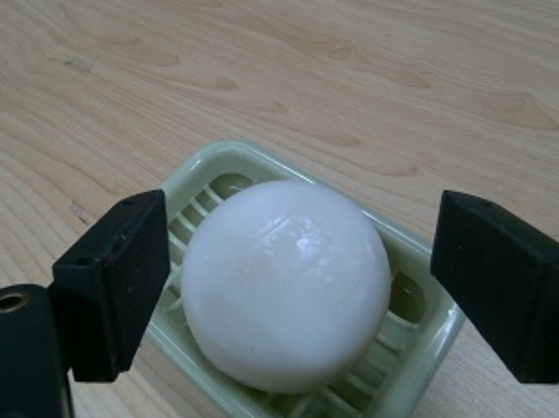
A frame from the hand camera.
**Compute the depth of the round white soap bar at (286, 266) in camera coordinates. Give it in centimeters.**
11.7 cm

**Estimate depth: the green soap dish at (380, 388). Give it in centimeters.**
12.0 cm

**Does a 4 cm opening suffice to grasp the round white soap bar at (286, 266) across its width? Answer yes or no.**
No

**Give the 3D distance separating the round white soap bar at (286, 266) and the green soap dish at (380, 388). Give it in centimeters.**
4.8 cm

